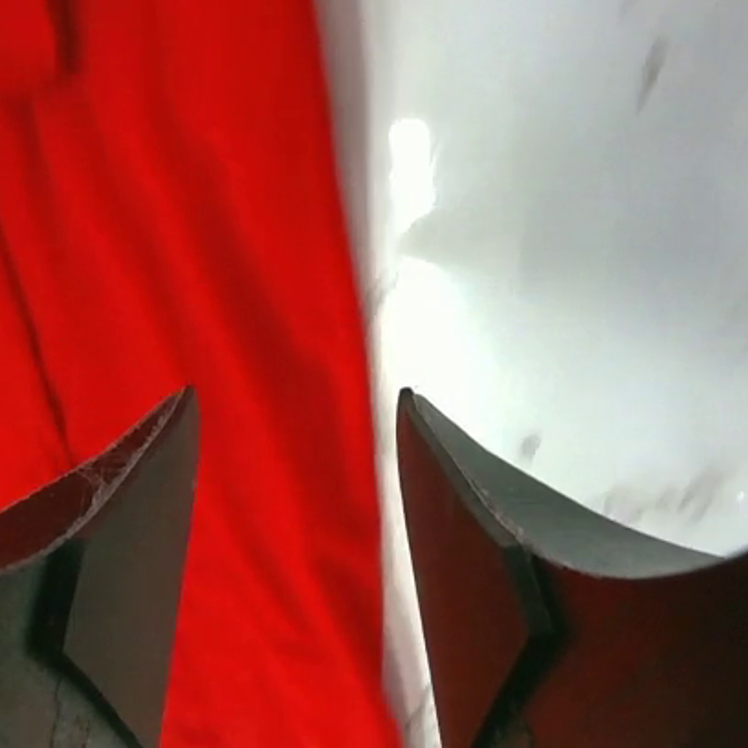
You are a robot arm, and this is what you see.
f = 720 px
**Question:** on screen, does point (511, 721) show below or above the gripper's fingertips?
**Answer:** below

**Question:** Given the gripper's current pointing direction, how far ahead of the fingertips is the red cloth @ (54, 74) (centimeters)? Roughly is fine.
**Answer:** 11 centimeters

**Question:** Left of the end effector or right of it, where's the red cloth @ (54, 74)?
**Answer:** left

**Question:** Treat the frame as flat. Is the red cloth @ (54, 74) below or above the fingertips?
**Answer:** above

